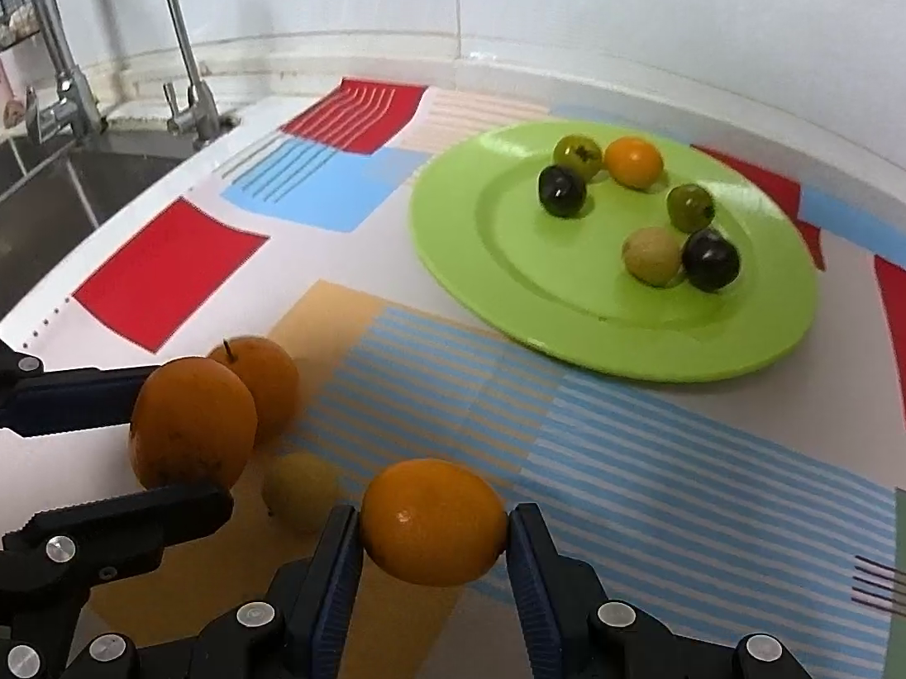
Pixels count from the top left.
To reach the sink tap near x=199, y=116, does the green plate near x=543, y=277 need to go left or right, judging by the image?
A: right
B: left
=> B
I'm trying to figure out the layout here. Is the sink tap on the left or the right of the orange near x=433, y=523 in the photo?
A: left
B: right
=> A
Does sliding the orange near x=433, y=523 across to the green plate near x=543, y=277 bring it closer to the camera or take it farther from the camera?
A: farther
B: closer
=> A
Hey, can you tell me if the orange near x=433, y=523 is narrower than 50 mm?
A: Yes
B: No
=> A
